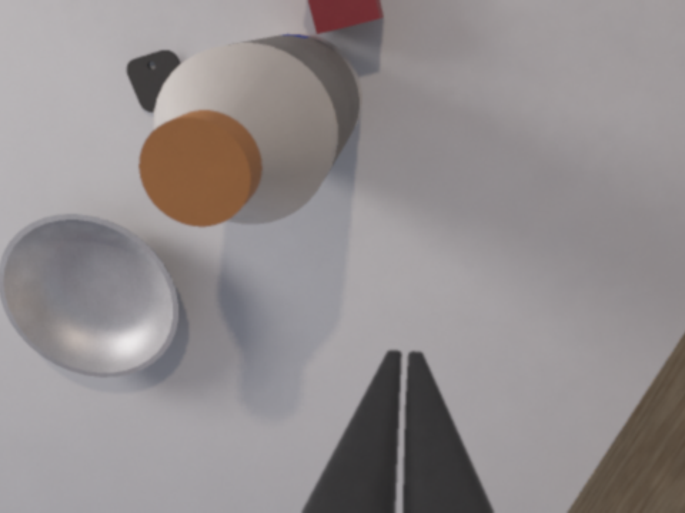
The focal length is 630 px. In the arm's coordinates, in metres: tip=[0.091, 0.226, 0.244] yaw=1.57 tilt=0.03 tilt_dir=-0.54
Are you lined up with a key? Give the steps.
Key: pixel (150, 77)
Spot straight below the gripper: (417, 143)
Offset right in the picture ≈ -0.133 m
Offset up in the picture ≈ 0.026 m
Picture right, in the arm's axes = (cos(yaw), sin(yaw)) = (cos(1.57), sin(1.57)) = (0.001, 1.000)
Picture up, in the arm's axes = (-sin(yaw), cos(yaw)) = (-1.000, 0.001)
Move = offset right × picture right + offset up × picture up = -0.133 × (0.001, 1.000) + 0.026 × (-1.000, 0.001) = (-0.026, -0.133) m
Target = tip + move = (0.091, 0.226) + (-0.026, -0.133) = (0.065, 0.093) m
Length of the move = √((-0.026)² + (-0.133)²) = 0.136 m
Lined up (within 0.02 m)? 0.136 ≥ 0.02, so no
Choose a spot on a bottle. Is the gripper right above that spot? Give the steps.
Bottle: pixel (250, 130)
Spot straight below the gripper: (417, 143)
Offset right in the picture ≈ -0.048 m
Offset up in the picture ≈ 0.028 m
Picture right, in the arm's axes = (cos(yaw), sin(yaw)) = (cos(1.57), sin(1.57)) = (0.001, 1.000)
Picture up, in the arm's axes = (-sin(yaw), cos(yaw)) = (-1.000, 0.001)
Move = offset right × picture right + offset up × picture up = -0.048 × (0.001, 1.000) + 0.028 × (-1.000, 0.001) = (-0.028, -0.048) m
Target = tip + move = (0.091, 0.226) + (-0.028, -0.048) = (0.063, 0.178) m
Length of the move = √((-0.028)² + (-0.048)²) = 0.056 m
Lined up (within 0.02 m)? 0.056 ≥ 0.02, so no
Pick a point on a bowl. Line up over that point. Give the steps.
Bowl: pixel (87, 295)
Spot straight below the gripper: (417, 143)
Offset right in the picture ≈ -0.180 m
Offset up in the picture ≈ -0.095 m
Picture right, in the arm's axes = (cos(yaw), sin(yaw)) = (cos(1.57), sin(1.57)) = (0.001, 1.000)
Picture up, in the arm's axes = (-sin(yaw), cos(yaw)) = (-1.000, 0.001)
Move = offset right × picture right + offset up × picture up = -0.180 × (0.001, 1.000) + (-0.095) × (-1.000, 0.001) = (0.095, -0.180) m
Target = tip + move = (0.091, 0.226) + (0.095, -0.180) = (0.186, 0.046) m
Length of the move = √(0.095² + (-0.180)²) = 0.204 m
Lined up to begin with (within 0.02 m)? 0.204 ≥ 0.02, so no
